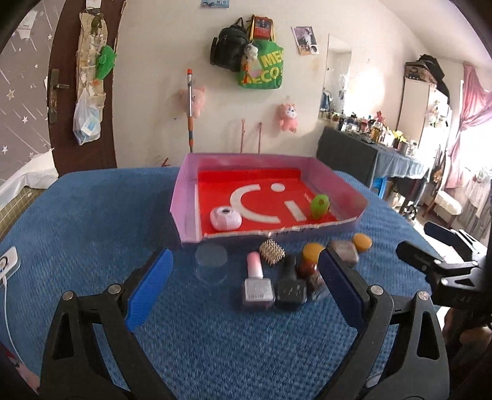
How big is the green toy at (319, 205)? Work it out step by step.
Actual size ~ 4.1 cm
Opposite edges: (318, 194), (321, 217)
Apparent size = sqrt((321 - 318)**2 + (217 - 194)**2) = 23 px
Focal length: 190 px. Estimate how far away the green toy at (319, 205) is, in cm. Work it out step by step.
Depth = focal length * actual size / apparent size = 190 * 4.1 / 23 = 33.9 cm
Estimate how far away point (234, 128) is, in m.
1.407
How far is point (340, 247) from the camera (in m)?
0.250
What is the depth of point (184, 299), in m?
0.179
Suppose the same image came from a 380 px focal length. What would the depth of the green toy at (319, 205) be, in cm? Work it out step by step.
Depth = focal length * actual size / apparent size = 380 * 4.1 / 23 = 67.7 cm
